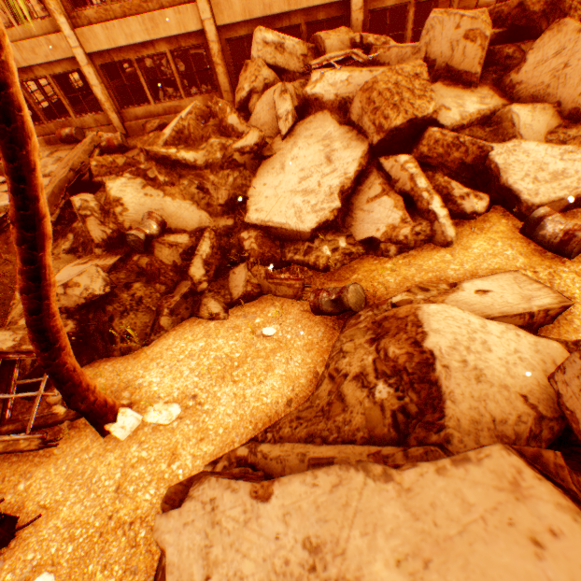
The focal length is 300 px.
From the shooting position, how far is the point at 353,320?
5066 millimetres

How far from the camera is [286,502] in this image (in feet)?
6.88

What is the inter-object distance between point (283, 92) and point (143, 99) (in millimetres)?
10801

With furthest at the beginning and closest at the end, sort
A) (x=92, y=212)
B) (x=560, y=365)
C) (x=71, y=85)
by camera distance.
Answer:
(x=71, y=85), (x=92, y=212), (x=560, y=365)

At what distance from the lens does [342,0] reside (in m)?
9.86

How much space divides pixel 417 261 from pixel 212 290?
4.27 metres

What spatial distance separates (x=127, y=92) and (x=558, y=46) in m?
19.1

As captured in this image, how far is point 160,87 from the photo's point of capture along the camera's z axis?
16.6 metres

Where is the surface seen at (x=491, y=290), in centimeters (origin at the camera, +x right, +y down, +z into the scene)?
(309, 0, 459)

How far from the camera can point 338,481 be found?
203 cm

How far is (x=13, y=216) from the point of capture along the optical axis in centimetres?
270

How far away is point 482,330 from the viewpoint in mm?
3502

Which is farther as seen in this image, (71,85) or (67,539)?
(71,85)

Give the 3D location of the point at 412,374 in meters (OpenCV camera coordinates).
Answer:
(1.40, 0.96, 3.43)

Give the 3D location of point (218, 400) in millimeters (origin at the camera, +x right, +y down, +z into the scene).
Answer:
(-1145, 1738, 4705)

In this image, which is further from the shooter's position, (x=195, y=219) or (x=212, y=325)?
(x=195, y=219)

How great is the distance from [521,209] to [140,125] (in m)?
14.1

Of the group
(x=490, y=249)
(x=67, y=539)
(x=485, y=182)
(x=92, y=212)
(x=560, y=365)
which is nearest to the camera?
(x=560, y=365)

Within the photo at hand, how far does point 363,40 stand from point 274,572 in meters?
12.4

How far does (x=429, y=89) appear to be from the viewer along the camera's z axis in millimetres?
6581

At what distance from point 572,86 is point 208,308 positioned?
9.36 m

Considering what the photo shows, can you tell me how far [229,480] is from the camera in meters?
2.38
